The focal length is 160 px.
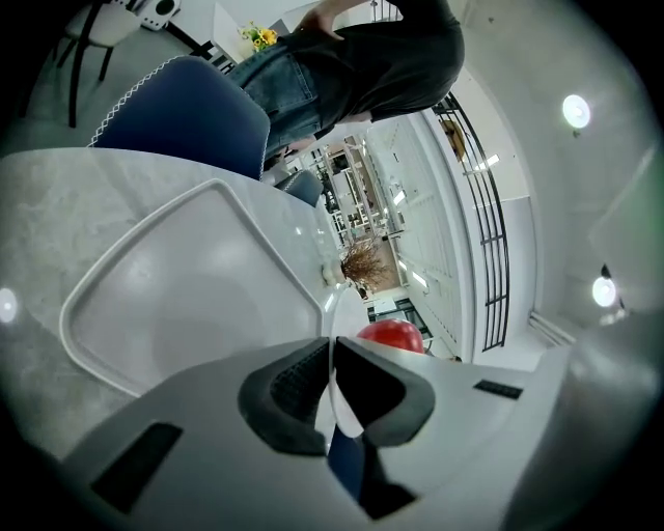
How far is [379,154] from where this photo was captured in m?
2.112

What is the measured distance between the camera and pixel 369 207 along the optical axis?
2409mm

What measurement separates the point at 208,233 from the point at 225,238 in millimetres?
30

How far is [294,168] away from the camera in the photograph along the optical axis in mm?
2849

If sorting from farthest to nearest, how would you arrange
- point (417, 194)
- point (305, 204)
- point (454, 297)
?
point (417, 194)
point (454, 297)
point (305, 204)

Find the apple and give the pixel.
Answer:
[392,335]

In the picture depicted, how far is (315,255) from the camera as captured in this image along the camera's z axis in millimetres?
605

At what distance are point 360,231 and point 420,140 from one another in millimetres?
1860

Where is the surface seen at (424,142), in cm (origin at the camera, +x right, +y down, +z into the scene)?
(148.1, -192.2, 188.5)

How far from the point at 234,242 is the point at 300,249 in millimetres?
269

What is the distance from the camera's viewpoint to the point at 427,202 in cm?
293.2

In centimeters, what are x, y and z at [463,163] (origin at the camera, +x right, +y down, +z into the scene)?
(237.1, -181.2, 202.0)

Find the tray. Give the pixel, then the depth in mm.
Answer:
(187,302), 128 mm

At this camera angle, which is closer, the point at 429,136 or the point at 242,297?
the point at 242,297

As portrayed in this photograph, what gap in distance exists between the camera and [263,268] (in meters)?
0.266

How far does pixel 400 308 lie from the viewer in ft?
16.304

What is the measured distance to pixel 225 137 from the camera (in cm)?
23.2

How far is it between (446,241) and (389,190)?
4.388 ft

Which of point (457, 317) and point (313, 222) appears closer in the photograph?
point (313, 222)
